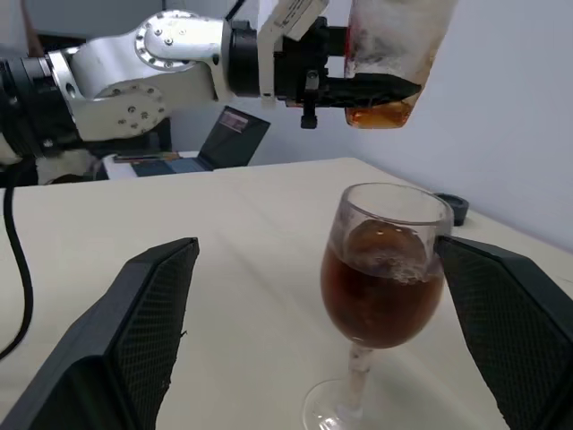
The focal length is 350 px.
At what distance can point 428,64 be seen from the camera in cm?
24.8

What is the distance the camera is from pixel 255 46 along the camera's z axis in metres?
0.250

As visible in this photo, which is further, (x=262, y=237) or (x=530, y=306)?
(x=262, y=237)

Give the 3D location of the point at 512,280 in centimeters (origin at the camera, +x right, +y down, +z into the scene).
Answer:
(4.6, 1.3, 7.0)

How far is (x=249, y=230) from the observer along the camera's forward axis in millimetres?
517

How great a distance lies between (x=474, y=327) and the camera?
0.274 ft

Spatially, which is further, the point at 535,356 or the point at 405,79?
the point at 405,79

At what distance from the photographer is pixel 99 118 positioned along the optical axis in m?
0.247

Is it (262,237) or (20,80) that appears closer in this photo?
(20,80)

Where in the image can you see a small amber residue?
(380, 114)

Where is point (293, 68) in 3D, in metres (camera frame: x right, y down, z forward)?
(0.009, -0.103, 0.251)

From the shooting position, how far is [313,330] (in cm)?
34.2

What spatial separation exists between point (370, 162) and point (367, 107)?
2.011 ft

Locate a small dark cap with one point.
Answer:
(454, 204)

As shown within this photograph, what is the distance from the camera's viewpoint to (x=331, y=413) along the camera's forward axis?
0.264m

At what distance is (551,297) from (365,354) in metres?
0.175

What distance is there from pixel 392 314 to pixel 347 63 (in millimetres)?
176

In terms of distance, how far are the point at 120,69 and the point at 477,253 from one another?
24.2 cm

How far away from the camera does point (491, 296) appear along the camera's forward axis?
0.076 m
